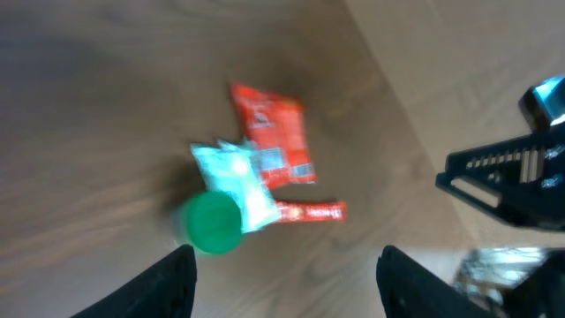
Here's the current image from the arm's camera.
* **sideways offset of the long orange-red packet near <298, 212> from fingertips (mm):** right: 22
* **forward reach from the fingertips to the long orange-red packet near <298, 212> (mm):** 294
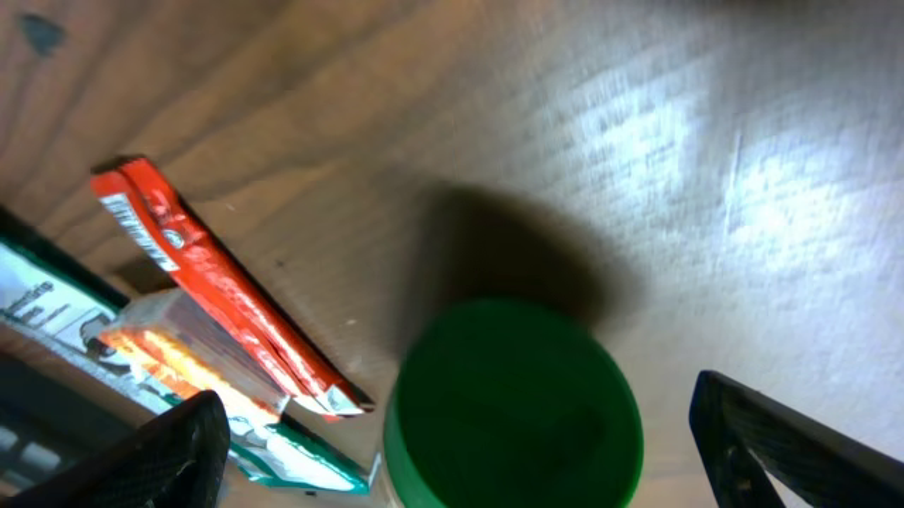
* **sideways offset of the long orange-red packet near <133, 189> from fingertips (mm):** left: 105
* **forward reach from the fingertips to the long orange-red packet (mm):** 74
